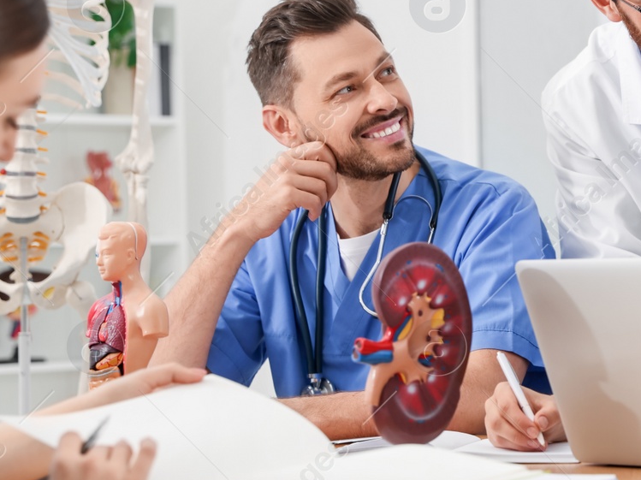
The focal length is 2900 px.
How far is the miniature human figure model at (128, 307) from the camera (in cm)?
362.3
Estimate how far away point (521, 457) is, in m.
3.511
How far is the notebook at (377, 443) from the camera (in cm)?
365.4
